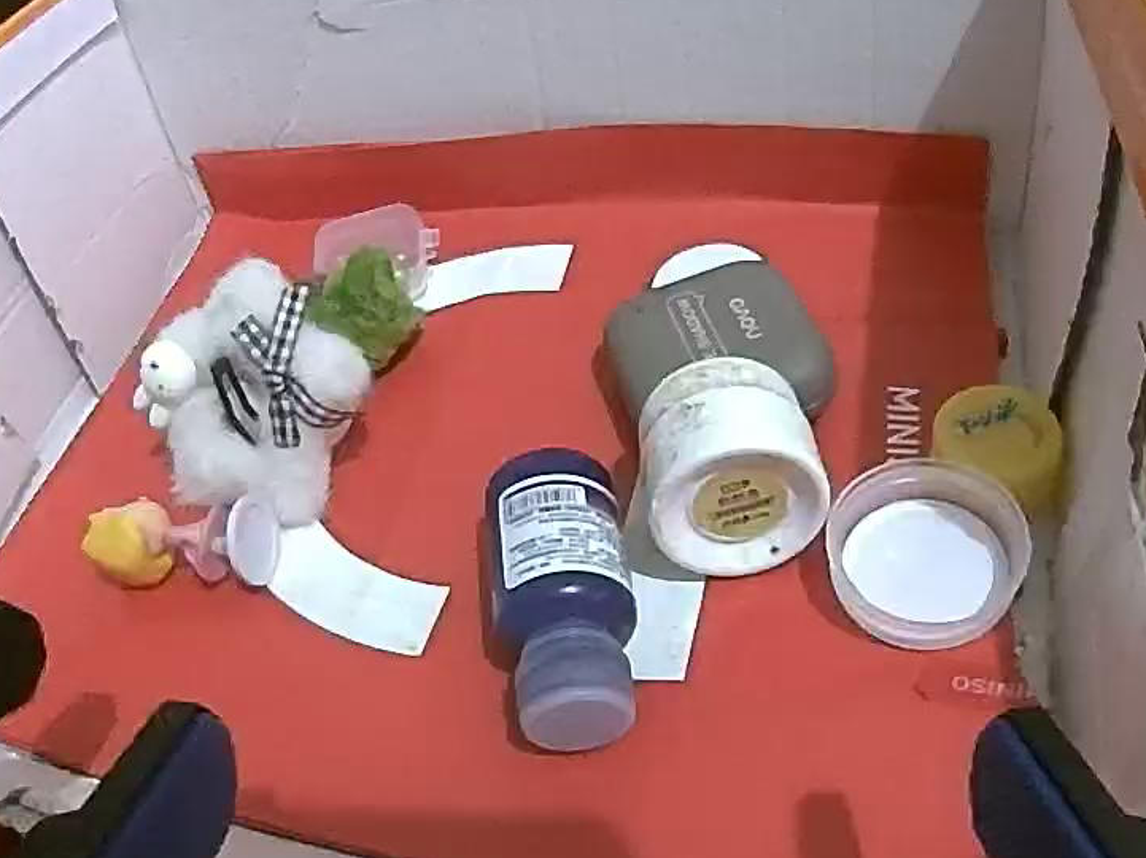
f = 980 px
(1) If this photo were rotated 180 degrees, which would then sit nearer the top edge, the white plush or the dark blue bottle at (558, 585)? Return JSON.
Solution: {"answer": "the dark blue bottle"}
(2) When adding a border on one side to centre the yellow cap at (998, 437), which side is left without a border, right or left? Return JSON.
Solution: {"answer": "left"}
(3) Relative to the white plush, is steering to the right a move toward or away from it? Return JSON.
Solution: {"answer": "away from"}
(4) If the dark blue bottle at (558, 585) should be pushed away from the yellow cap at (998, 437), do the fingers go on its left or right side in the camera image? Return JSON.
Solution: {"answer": "right"}
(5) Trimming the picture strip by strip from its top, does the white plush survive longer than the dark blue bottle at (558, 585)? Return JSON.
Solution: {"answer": "no"}
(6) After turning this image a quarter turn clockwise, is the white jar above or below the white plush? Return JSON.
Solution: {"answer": "below"}
